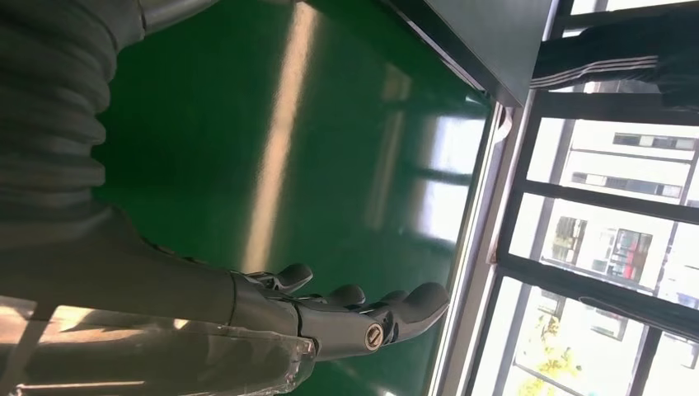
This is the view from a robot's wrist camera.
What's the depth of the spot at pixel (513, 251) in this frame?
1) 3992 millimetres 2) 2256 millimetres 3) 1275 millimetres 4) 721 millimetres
2
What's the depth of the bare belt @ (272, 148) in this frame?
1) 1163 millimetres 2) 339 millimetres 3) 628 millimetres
2
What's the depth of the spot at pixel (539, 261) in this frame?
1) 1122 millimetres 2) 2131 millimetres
2
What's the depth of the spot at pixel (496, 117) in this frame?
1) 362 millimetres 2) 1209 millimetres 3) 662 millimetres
3
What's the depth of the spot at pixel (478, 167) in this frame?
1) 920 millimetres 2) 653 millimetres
2
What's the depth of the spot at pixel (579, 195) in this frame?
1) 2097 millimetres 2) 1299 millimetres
1
